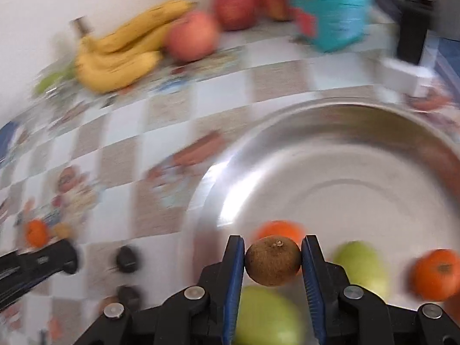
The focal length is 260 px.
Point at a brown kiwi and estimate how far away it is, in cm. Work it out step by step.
Location: (274, 257)
Opposite edges: (272, 235), (272, 286)
Span in pixels = 286 - 235 = 51 px
Actual span ≈ 2.3 cm
Distance from the camera = focal length * actual span / span in pixels = 260 * 2.3 / 51 = 11.7 cm
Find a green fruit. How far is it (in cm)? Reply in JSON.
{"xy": [365, 271], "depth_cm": 14.0}
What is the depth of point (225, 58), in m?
0.316
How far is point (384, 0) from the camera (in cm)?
34.1
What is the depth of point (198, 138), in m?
0.258
